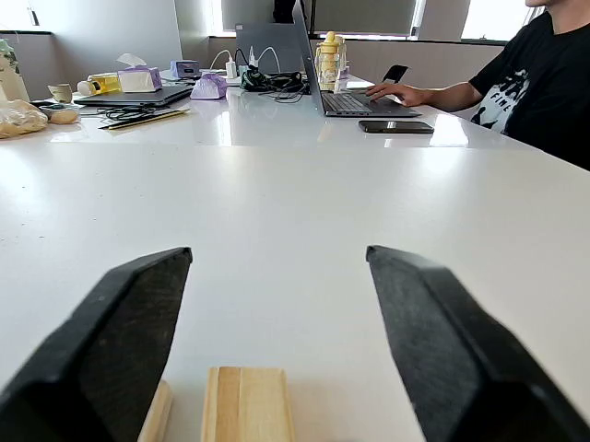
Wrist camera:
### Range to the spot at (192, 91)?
842 millimeters

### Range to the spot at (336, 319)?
176 millimeters

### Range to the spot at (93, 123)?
564 millimeters

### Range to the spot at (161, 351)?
80 millimeters

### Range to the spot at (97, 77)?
789 millimeters

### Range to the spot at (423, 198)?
320 millimeters

